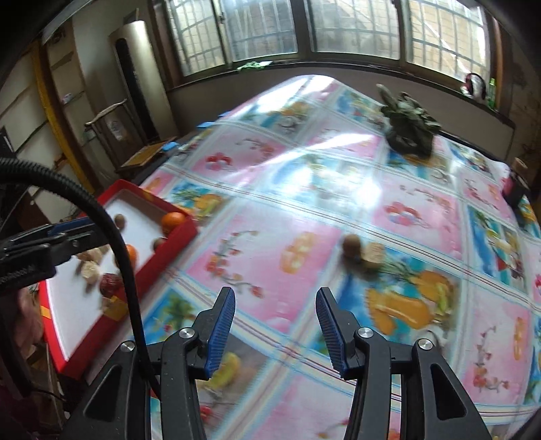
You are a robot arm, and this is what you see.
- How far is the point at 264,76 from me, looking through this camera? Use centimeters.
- about 107.3 cm
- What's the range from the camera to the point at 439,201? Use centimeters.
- about 22.2 cm
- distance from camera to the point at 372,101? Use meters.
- about 0.409 m
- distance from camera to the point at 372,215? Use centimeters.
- about 22.3 cm
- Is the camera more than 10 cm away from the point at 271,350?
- yep
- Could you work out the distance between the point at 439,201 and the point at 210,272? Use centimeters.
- about 31.5 cm
